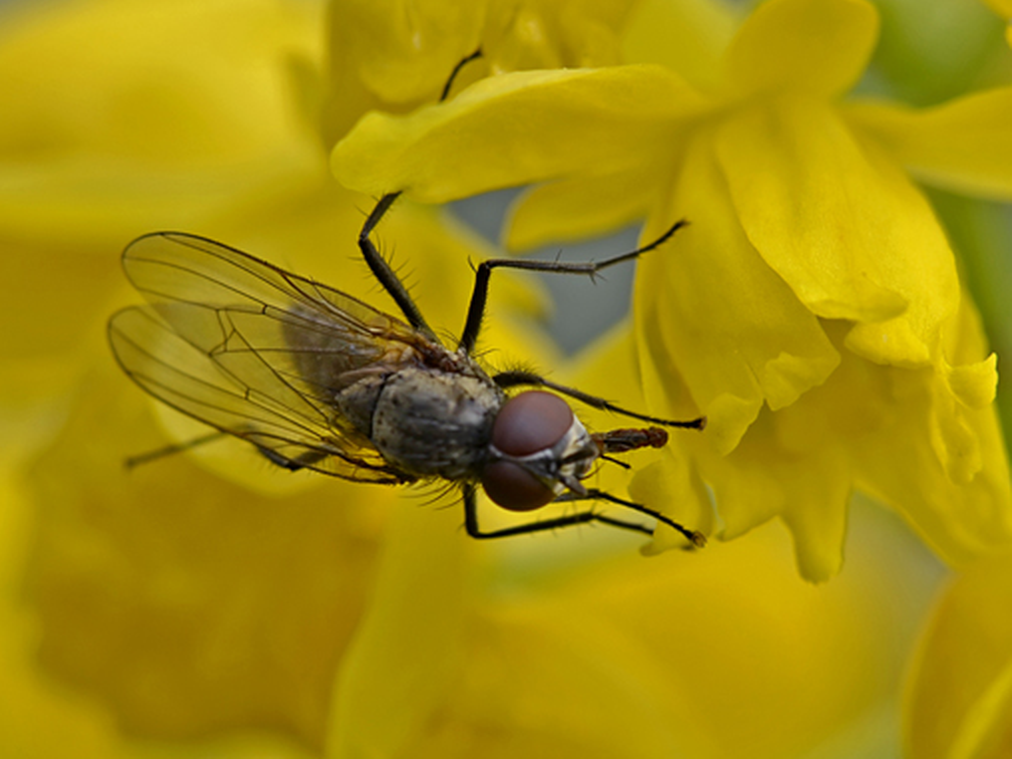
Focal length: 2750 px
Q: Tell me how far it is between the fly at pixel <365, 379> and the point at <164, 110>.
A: 1.0 cm
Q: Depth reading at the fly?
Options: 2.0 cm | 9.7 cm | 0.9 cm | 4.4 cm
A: 4.4 cm
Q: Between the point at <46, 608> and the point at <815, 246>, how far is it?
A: 1.5 cm
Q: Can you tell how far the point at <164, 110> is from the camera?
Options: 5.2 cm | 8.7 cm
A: 5.2 cm
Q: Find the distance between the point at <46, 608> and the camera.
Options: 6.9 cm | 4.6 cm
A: 4.6 cm
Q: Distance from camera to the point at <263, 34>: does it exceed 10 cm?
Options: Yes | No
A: No
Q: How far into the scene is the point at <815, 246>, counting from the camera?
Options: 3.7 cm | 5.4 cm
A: 3.7 cm
